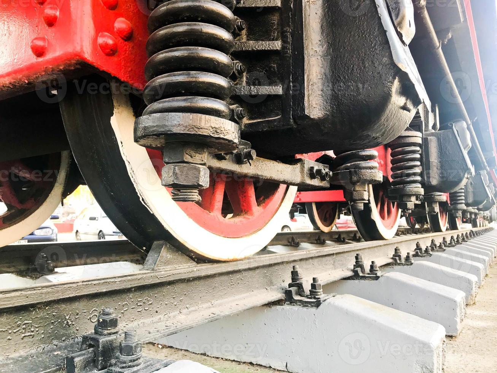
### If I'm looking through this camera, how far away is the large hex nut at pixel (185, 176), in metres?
That's 1.338 metres.

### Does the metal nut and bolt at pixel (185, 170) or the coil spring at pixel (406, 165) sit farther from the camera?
The coil spring sits farther back.

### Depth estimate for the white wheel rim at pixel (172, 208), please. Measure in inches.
67.0 inches or so.

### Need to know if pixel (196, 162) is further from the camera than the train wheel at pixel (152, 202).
Nope

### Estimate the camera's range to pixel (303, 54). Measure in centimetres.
Somewhere near 157.0 centimetres.

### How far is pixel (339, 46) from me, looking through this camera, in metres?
1.581 metres from the camera.

